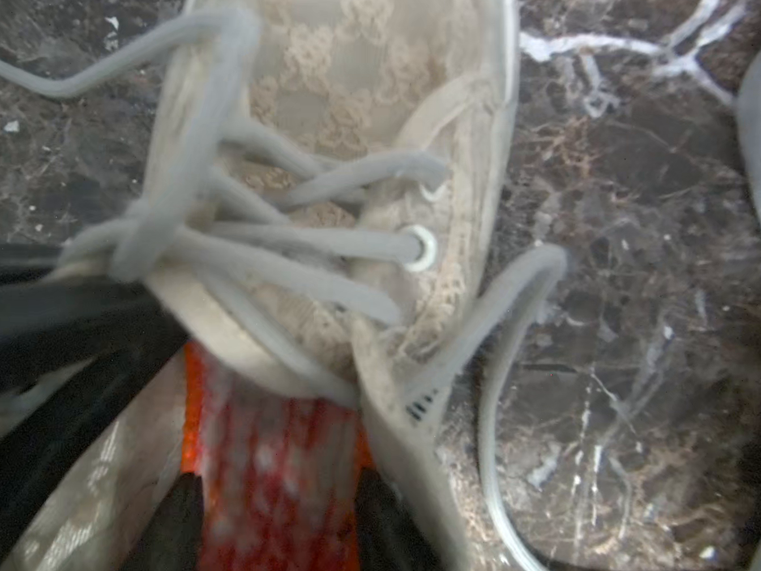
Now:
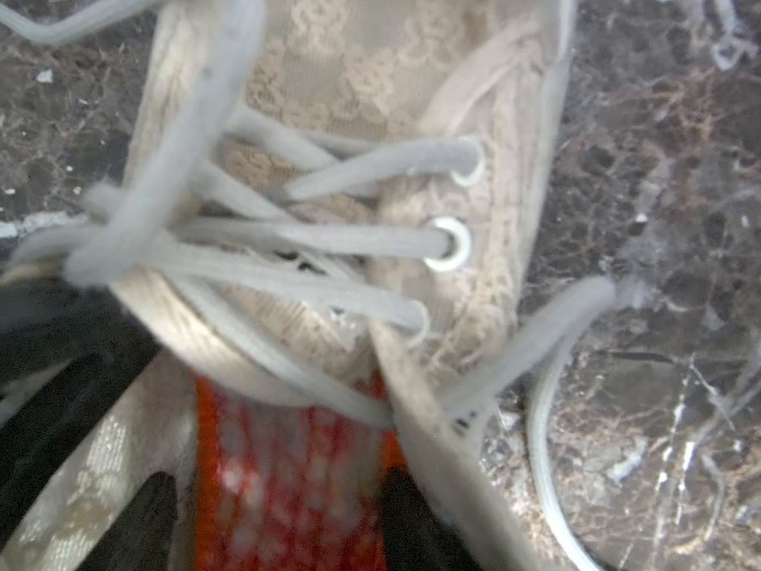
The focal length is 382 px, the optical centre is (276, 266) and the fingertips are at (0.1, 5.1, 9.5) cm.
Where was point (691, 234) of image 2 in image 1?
[581, 257]
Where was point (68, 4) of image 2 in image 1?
[34, 64]
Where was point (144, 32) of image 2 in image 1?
[102, 88]
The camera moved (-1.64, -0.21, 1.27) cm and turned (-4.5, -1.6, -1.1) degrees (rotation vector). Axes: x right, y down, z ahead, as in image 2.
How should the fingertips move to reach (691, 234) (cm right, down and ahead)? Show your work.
Same point in image 1: (581, 257)
Lens distortion: small
With the camera's turn undone = (581, 257) rotated by (4.5, 1.6, 1.1) degrees = (601, 232)
Shift in x = 601 − 691 = -90 px
Pixels from centre = 601 − 276 = 325 px
Depth = (focal length × move right − pixels from centre × move ahead) / shift = (382 × (-1.64) − 325 × 1.27) / (-90) = (-626.48 − 412.75) / (-90) = -1039.23 / (-90) = 11.5 cm
Right of the camera = (x − centre x) × depth / focal length = (691 − 276) × 11.5 / 382 = 12.5 cm
Down from the camera = (y − centre y) × depth / focal length = (234 − 266) × 11.5 / 382 = -1.0 cm
From the fingertips = (right, down, depth) − fingertips = (12.5, -1.0, 11.5) − (0.1, 5.1, 9.5) = (12.4, -6.1, 2.0) cm
If I closed now, would that point be between the fingertips? no
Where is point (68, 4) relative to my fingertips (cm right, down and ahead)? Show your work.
Same point in image 1: (34, 64)
Lens distortion: small
With the camera's turn undone = (34, 64) rotated by (4.5, 1.6, 1.1) degrees = (42, 23)
Shift in x = 42 − 68 = -26 px
Pixels from centre = 42 − 276 = -234 px
Depth = (focal length × move right − pixels from centre × move ahead) / shift = (382 × (-1.64) − (-234) × 1.27) / (-26) = (-626.48 − (-297.18)) / (-26) = -329.3 / (-26) = 12.7 cm
Right of the camera ≈ -6.9 cm
Down from the camera ≈ -8.2 cm
From the fingertips = (right, down, depth) − fingertips = (-6.9, -8.2, 12.7) − (0.1, 5.1, 9.5) = (-7.0, -13.3, 3.2) cm
If I closed now, would that point be between the fingertips? no
